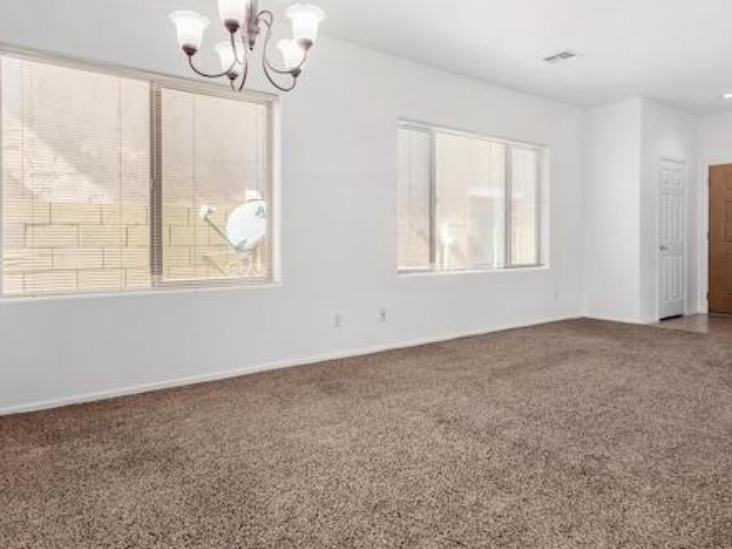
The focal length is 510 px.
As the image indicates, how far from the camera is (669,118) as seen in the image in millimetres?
6849

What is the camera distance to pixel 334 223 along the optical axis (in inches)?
177

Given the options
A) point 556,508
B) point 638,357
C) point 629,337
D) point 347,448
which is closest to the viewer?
point 556,508

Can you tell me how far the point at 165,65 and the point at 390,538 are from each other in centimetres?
334

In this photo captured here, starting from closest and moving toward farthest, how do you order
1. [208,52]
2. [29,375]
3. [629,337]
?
[29,375] < [208,52] < [629,337]

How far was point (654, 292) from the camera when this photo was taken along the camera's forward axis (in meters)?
6.67

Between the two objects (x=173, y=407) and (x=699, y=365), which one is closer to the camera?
(x=173, y=407)

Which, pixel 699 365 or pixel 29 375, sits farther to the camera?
pixel 699 365

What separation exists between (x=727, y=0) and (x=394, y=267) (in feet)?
10.8

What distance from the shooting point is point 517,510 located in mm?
2011

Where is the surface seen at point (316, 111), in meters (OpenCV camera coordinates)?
(-0.43, -1.39, 4.34)

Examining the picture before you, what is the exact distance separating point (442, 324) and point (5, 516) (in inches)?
161

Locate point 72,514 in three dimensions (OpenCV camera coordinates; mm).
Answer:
(-1111, 907, 1942)

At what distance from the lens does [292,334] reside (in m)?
4.30

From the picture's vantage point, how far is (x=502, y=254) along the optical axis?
6285 mm

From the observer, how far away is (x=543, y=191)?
21.8ft

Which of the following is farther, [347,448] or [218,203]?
[218,203]

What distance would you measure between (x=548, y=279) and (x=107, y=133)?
5.27 meters

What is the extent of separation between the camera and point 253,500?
2075 mm

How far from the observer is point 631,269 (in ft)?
21.4

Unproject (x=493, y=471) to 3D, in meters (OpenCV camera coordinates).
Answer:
(0.56, 0.88, 2.34)

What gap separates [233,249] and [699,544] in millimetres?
3320

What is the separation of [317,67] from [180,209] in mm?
1703
